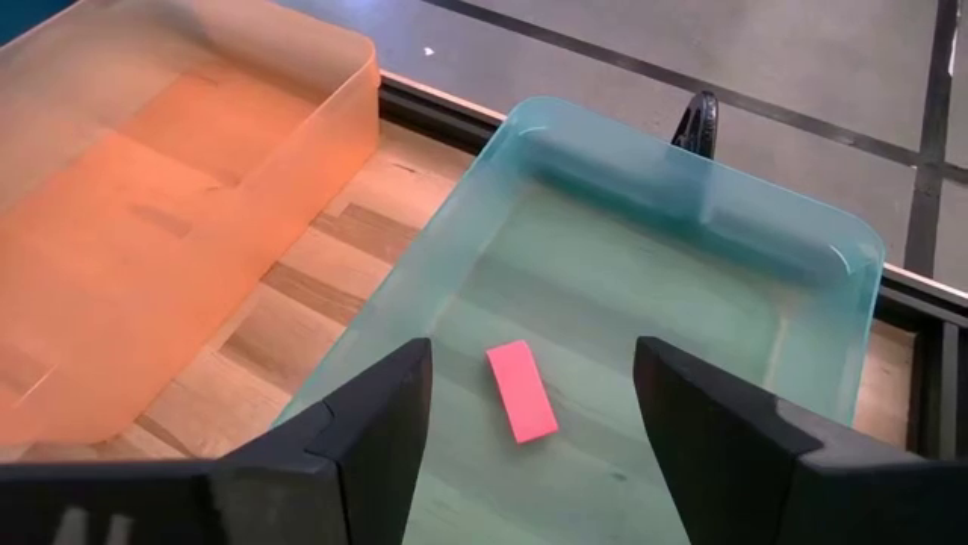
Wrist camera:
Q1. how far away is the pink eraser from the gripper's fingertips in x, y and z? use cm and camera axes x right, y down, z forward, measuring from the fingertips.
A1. [-0.2, 2.4, 14.1]

